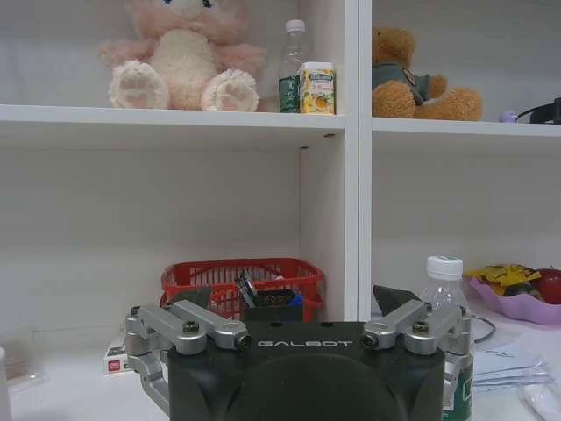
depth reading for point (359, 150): 45.9 cm
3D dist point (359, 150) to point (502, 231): 55.6 cm
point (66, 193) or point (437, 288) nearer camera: point (437, 288)
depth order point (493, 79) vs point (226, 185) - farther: point (493, 79)
